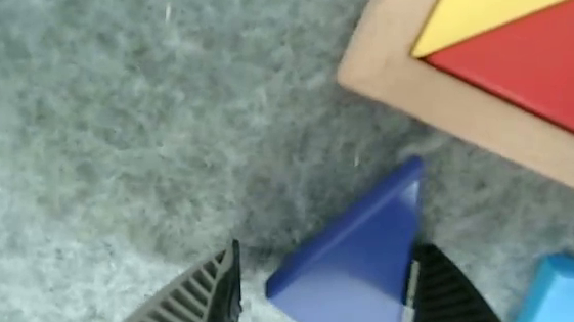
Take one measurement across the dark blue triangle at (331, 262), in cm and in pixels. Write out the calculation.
Real span ≈ 2.9 cm
Edges: (290, 256), (407, 274)
Span in pixels = sqrt((407 - 290)^2 + (274 - 256)^2) = 118 px
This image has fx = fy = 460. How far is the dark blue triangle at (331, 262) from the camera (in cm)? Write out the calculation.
Depth = focal length * real span / span in pixels = 460 * 2.9 / 118 = 11.3 cm
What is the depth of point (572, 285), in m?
0.11
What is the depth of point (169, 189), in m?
0.11
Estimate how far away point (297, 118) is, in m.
0.10
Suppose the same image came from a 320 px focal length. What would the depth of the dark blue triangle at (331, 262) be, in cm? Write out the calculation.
Depth = focal length * real span / span in pixels = 320 * 2.9 / 118 = 7.9 cm
